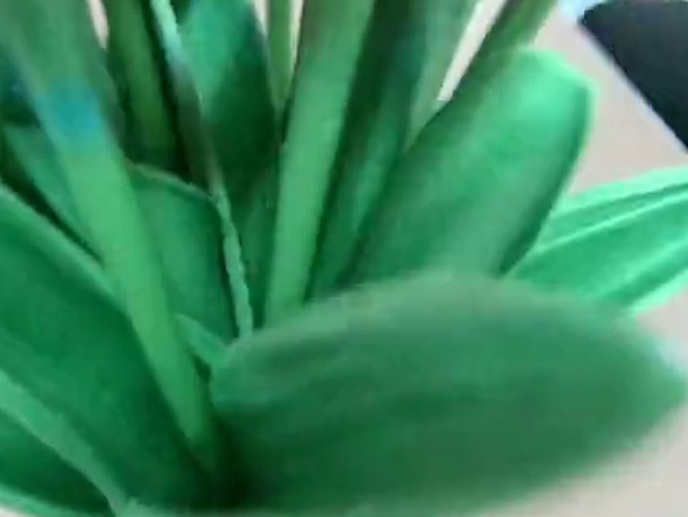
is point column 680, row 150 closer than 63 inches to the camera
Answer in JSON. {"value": true}
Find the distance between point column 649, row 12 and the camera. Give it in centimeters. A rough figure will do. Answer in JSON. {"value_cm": 123}
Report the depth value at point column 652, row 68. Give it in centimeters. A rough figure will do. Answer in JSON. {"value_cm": 121}
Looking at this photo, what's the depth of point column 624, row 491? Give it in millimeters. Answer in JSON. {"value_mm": 719}
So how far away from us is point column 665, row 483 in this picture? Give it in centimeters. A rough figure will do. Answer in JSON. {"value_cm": 74}
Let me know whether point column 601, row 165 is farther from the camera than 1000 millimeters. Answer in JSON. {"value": false}
